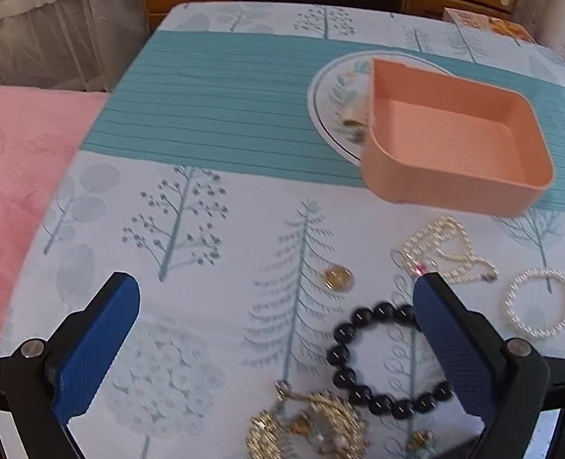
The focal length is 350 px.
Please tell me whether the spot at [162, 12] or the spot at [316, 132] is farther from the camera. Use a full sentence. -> Of the spot at [162, 12] and the spot at [316, 132], the more remote from the camera is the spot at [162, 12].
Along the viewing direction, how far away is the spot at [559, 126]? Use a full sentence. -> Measured from the camera, the spot at [559, 126] is 324 millimeters away.
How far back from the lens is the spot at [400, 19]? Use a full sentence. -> The spot at [400, 19] lies at roughly 429 millimeters from the camera.
